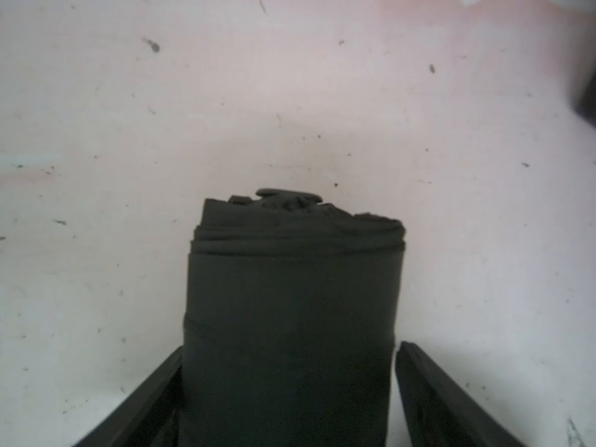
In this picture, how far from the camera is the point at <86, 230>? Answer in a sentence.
Relative to the camera, the point at <86, 230> sits at a depth of 94 mm.
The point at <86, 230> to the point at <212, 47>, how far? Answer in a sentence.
The segment joining the point at <86, 230> and the point at <212, 47> has a length of 82 mm.
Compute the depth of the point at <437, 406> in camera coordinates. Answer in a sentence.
The point at <437, 406> has a depth from the camera of 76 mm.
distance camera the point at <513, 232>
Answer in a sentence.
The distance between the lens and the point at <513, 232> is 111 mm.
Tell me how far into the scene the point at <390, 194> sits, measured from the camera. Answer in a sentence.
Seen from the camera, the point at <390, 194> lies at a depth of 106 mm.
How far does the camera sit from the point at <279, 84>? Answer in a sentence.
The point at <279, 84> has a depth from the camera of 101 mm.
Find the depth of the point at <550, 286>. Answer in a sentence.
The depth of the point at <550, 286> is 113 mm.
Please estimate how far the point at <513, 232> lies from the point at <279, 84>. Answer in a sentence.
The 3D distance between the point at <513, 232> and the point at <279, 84> comes to 118 mm.
